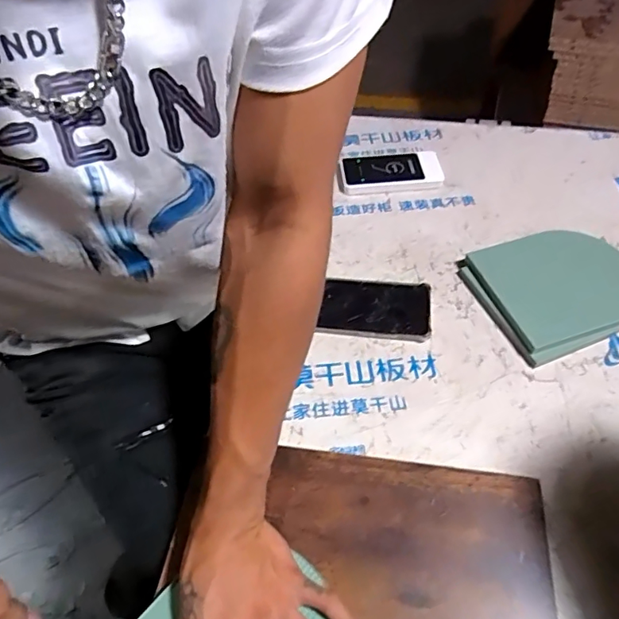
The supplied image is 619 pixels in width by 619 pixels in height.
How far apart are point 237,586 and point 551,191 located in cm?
62.6

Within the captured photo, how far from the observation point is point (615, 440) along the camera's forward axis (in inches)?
18.78

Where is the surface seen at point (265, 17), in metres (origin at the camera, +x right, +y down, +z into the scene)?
(-0.021, -0.141, 0.241)

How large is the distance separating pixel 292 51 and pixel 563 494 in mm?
426

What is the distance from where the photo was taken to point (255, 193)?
1.037ft

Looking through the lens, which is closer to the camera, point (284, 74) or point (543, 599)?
point (284, 74)

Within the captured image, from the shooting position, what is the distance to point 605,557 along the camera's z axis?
0.412m

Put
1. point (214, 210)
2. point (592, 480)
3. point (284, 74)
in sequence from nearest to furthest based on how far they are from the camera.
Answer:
1. point (284, 74)
2. point (214, 210)
3. point (592, 480)

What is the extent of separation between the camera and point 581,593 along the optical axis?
1.320 ft

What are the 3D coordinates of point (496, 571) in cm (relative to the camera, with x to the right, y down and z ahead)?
(15.5, 21.7, 41.7)

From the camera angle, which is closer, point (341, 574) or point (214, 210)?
point (214, 210)

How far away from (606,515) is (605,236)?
14.24 inches

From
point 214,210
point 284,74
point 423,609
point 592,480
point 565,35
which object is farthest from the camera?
point 565,35

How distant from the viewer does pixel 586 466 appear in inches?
18.18

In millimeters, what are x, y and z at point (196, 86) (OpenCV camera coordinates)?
(-51, -102, 228)

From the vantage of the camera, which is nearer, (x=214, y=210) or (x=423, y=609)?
(x=214, y=210)

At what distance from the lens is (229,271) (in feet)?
1.188

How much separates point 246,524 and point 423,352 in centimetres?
26.6

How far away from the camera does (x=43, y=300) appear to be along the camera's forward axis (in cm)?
37.5

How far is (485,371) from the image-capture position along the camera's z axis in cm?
53.3

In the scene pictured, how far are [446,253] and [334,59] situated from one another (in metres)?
0.411

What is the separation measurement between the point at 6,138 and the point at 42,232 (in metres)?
0.069

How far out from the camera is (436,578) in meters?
0.415
